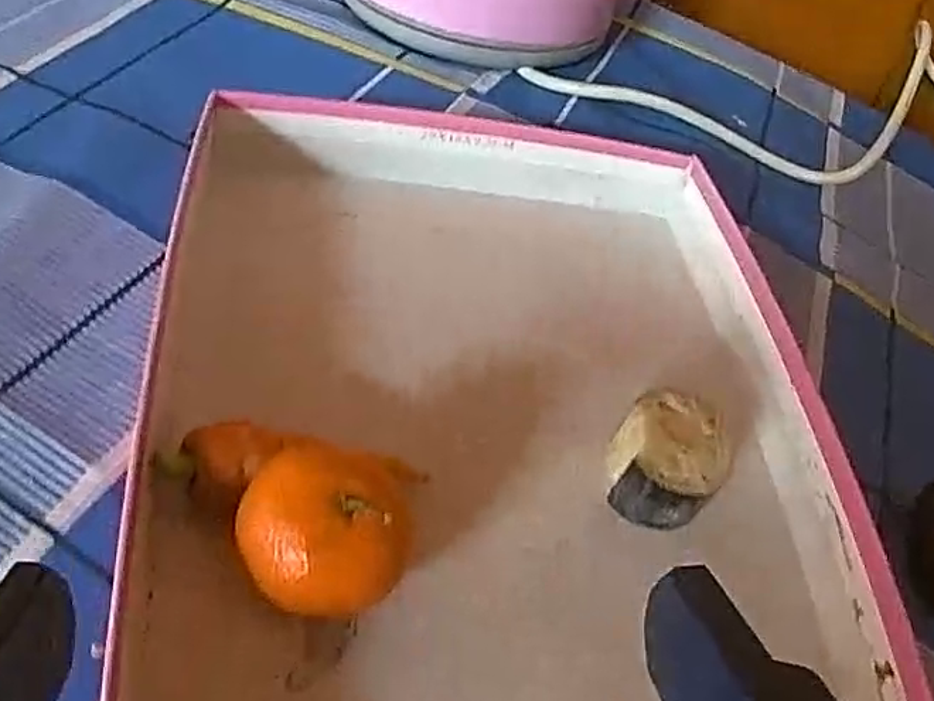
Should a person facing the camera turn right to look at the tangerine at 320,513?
yes
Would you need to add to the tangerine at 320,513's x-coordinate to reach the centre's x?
yes
